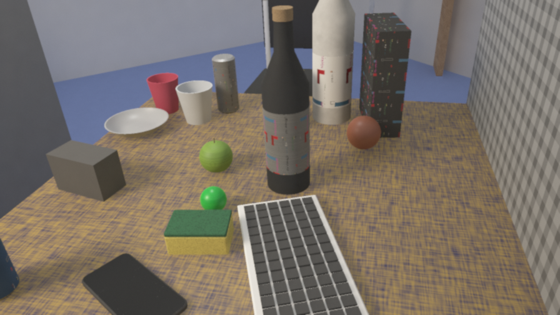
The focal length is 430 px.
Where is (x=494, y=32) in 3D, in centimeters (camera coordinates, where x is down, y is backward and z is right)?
(-24.3, -83.7, 41.8)

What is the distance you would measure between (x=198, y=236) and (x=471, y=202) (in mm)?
437

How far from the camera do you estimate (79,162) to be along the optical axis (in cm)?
71.6

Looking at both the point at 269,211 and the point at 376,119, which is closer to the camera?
the point at 269,211

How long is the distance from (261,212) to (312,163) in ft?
0.642

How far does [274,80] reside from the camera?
2.117ft

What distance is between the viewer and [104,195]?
0.739 m

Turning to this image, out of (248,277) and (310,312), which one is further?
(248,277)

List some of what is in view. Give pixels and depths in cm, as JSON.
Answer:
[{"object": "box", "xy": [384, 70], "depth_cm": 82.9}, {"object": "ball", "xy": [364, 132], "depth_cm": 82.1}, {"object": "cup", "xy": [164, 91], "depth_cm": 101.7}]

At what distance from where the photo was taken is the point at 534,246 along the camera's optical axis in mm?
560

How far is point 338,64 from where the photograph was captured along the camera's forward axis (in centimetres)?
89.8

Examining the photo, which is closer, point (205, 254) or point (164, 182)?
point (205, 254)

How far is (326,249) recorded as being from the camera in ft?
1.938

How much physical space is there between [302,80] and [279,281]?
0.973ft

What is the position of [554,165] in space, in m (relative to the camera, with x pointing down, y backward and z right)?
(0.010, -0.517, 0.330)

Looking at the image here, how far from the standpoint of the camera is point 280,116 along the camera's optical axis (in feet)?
2.178

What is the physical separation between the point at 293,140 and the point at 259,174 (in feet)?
0.457

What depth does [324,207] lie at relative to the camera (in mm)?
702
